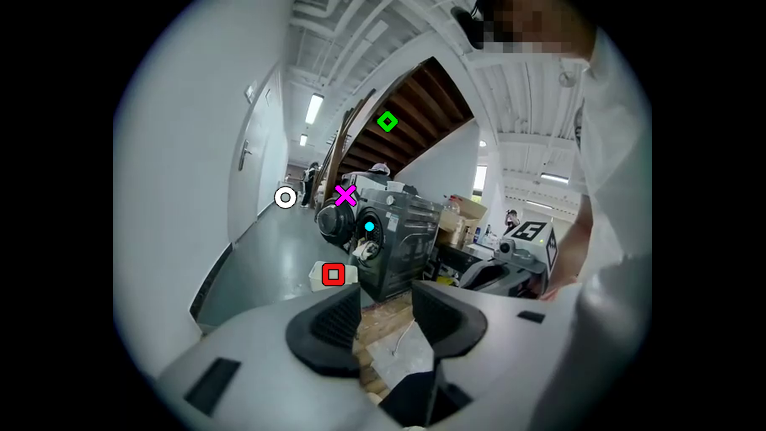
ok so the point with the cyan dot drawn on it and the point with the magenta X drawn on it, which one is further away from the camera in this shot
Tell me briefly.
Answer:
The point with the magenta X drawn on it.
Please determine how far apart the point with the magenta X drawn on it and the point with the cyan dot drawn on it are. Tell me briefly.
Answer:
They're about 0.68 metres apart.
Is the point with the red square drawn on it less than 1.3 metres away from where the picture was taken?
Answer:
Yes.
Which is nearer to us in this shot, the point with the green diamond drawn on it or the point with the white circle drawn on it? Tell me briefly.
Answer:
It looks like the point with the green diamond drawn on it is nearer.
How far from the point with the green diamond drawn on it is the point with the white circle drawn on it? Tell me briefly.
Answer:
Close to 4.13 metres.
